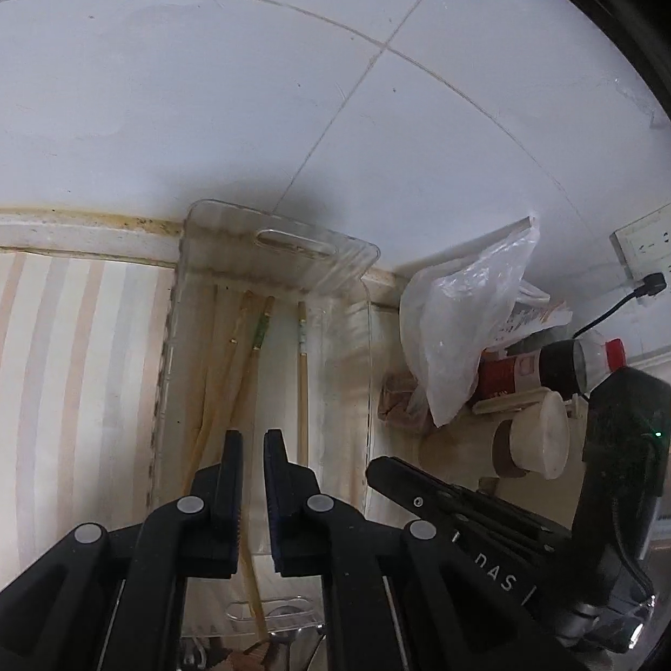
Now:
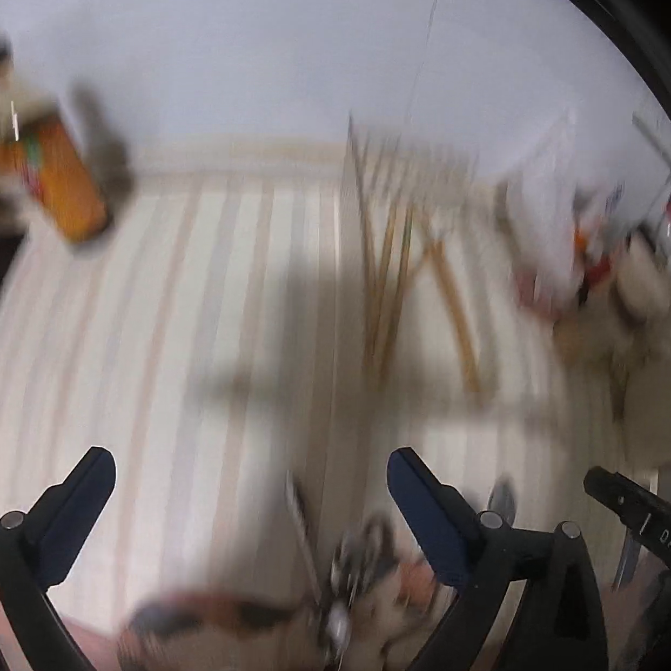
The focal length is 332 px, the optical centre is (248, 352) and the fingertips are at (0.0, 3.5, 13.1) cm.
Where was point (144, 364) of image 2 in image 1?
out of view
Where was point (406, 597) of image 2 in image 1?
out of view
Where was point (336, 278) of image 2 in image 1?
[164, 368]
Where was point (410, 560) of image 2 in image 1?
[239, 650]
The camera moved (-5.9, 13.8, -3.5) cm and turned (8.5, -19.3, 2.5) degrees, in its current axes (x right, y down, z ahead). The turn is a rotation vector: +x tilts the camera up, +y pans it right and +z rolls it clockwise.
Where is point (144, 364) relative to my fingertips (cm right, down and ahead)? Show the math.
In image 1: out of view, so can't triangulate
Depth by eye ≈ 27.0 cm
Right of the camera ≈ -8.8 cm
Down from the camera ≈ 1.1 cm
Offset = (right, down, depth) - fingertips = (-8.8, 1.1, 27.0) - (0.0, 3.5, 13.1) = (-8.8, -2.4, 13.9) cm
Is that point where the fingertips would close? no
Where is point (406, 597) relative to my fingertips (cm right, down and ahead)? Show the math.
In image 1: out of view, so can't triangulate
Depth by eye ≈ 18.8 cm
Right of the camera ≈ 12.6 cm
Down from the camera ≈ 19.5 cm
Offset = (right, down, depth) - fingertips = (12.6, 19.5, 18.8) - (0.0, 3.5, 13.1) = (12.6, 16.0, 5.7) cm
Is that point where the fingertips would close? no
